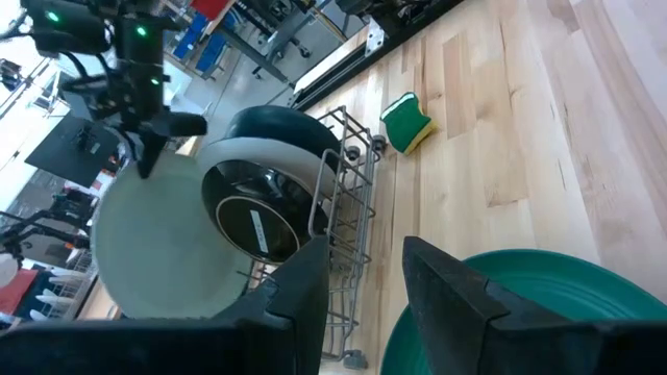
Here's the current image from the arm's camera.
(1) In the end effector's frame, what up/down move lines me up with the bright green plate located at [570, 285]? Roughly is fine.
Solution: Down by 0.11 m
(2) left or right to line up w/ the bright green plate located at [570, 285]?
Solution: Right
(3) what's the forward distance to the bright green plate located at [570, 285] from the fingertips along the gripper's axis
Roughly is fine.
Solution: ~0.14 m
